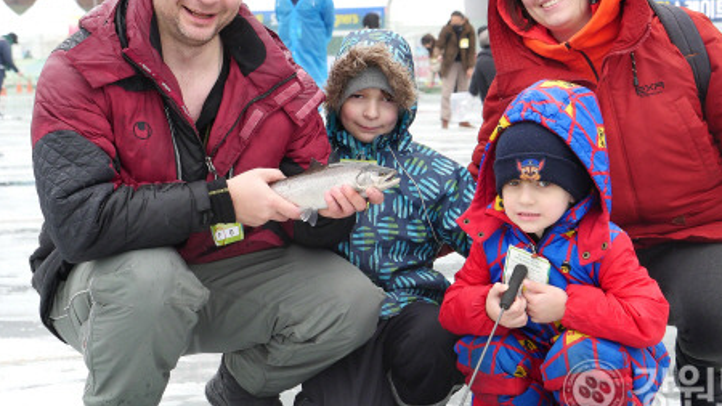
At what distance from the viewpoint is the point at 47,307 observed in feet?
9.90

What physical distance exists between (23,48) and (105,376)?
3420 cm

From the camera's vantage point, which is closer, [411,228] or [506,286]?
[506,286]

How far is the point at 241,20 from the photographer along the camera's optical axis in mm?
3065

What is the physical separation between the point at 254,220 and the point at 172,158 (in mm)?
291

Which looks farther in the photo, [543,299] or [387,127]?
[387,127]

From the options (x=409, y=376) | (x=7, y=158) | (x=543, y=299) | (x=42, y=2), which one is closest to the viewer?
(x=543, y=299)

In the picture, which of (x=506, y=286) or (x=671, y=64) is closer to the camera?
(x=506, y=286)

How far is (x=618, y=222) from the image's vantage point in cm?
316

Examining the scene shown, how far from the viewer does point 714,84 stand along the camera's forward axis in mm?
3096

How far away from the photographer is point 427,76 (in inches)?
1103

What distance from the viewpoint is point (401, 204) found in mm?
3242

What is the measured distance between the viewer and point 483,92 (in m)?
14.8

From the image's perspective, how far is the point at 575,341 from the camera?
8.46 ft

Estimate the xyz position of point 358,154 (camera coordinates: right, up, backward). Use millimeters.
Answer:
(-7, 136, -3332)

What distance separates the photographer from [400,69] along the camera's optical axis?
10.7 feet

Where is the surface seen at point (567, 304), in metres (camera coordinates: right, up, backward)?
(0.45, -0.22, -2.58)

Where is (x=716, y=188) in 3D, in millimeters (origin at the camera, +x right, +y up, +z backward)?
(952, 38, -3133)

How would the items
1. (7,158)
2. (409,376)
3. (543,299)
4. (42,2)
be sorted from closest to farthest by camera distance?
(543,299)
(409,376)
(7,158)
(42,2)

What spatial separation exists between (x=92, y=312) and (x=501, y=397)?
961 mm

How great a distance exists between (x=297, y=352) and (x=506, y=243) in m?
0.63

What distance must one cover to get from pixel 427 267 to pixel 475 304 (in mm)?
634

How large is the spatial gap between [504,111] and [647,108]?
14.5 inches
